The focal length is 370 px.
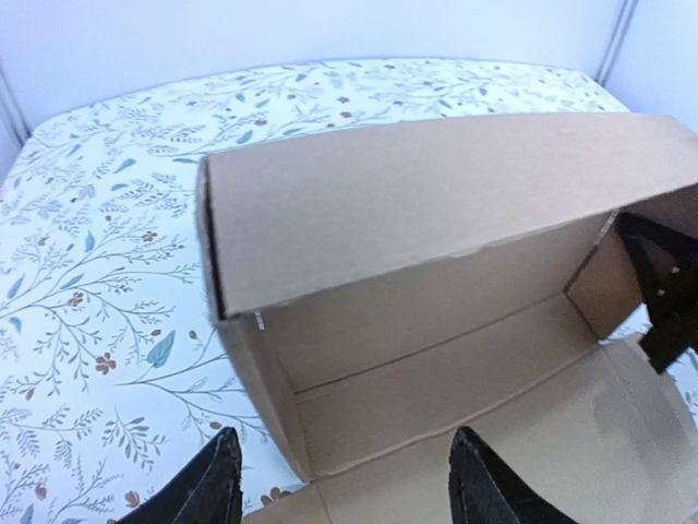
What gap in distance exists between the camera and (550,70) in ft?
2.064

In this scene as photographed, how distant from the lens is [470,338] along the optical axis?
0.262m

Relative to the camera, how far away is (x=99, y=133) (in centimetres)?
42.4

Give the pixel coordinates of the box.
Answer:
(436, 207)

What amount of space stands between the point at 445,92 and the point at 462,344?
399 mm

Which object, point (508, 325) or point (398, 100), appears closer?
point (508, 325)

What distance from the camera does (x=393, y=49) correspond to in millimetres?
568

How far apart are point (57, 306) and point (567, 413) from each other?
427 mm

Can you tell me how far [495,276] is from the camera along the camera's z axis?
0.225m

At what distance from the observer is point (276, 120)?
0.433m

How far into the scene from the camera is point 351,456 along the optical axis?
0.679 ft

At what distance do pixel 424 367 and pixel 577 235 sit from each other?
0.473 feet

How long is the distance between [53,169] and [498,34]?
76.3 cm

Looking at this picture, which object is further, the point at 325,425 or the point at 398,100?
the point at 398,100

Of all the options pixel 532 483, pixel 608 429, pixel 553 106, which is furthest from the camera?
pixel 553 106

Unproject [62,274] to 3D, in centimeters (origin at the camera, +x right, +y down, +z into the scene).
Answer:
(-26.7, 1.7, 28.1)

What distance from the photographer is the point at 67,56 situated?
405mm

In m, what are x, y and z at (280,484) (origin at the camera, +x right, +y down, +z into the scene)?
(-0.040, 0.140, 0.198)
